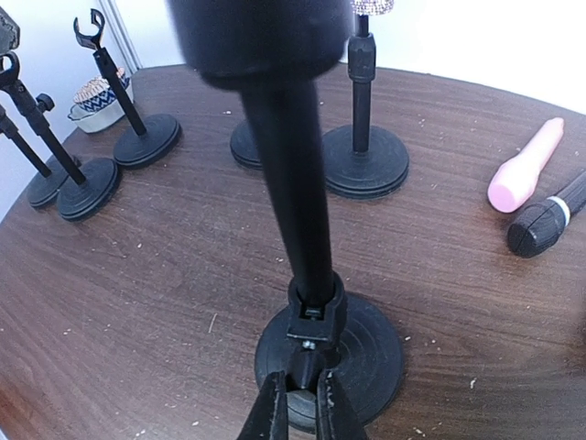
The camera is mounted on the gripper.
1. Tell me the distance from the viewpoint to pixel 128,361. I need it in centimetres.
23.3cm
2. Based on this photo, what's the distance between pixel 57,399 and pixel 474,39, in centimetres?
73.9cm
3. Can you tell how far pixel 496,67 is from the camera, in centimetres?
41.7cm
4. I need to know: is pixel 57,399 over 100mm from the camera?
yes
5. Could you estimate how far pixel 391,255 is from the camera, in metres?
0.269m
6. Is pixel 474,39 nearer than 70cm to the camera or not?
yes
